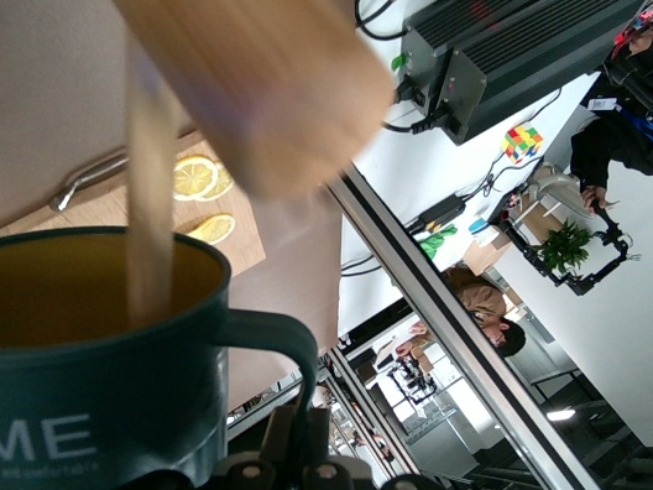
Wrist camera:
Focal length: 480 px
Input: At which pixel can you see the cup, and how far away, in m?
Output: <67, 376>, 0.09 m
